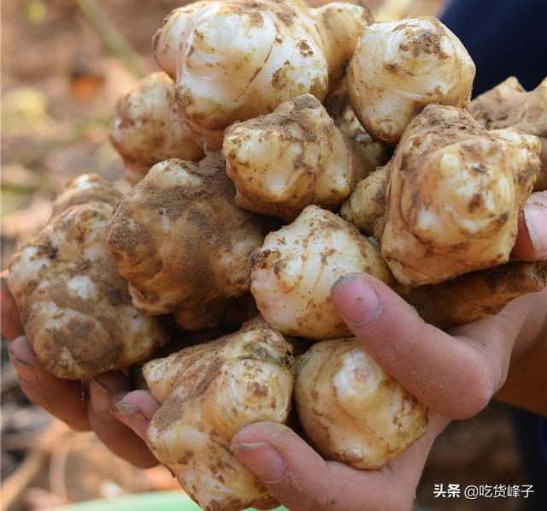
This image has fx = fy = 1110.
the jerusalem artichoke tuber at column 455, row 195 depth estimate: 307mm
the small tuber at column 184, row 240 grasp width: 50mm
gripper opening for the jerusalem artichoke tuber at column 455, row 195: 49mm
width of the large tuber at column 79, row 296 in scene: 39mm
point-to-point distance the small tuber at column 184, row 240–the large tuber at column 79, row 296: 51mm
